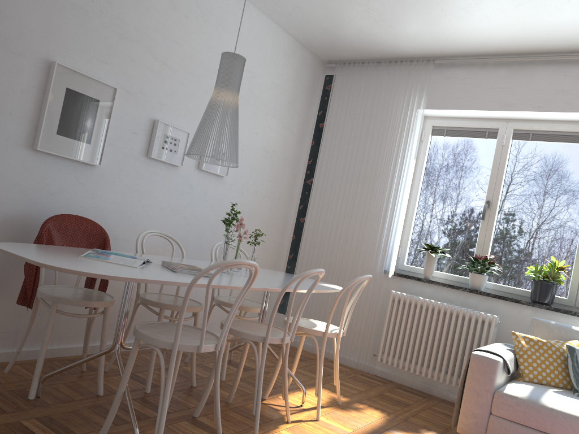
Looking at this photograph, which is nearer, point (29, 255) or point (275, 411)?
point (29, 255)

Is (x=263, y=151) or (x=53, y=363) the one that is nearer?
(x=53, y=363)

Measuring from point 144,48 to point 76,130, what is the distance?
0.79 meters

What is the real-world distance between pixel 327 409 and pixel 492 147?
8.92ft

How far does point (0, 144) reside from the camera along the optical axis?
9.05 ft

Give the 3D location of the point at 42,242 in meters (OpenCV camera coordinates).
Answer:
(-1.37, 0.09, 2.77)

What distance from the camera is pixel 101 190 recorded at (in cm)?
331

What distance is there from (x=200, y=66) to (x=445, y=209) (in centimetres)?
249

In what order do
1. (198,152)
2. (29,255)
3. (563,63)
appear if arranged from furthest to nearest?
(563,63) → (198,152) → (29,255)

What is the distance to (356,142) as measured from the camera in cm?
483

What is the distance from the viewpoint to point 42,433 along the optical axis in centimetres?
219

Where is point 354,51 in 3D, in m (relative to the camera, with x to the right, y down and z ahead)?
(0.62, -1.66, 4.76)

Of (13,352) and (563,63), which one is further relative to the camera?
(563,63)

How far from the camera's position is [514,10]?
137 inches

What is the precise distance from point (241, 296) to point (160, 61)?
206 cm

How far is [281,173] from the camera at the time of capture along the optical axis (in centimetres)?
492

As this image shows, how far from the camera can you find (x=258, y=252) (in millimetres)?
4800

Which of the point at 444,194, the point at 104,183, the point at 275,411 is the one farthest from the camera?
the point at 444,194

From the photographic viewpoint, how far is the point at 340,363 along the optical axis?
4645 millimetres

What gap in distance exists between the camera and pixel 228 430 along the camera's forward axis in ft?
8.59

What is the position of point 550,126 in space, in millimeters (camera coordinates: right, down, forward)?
(2174, -825, 4177)

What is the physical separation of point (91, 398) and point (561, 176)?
3.83m

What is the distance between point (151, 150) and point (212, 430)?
1.96m
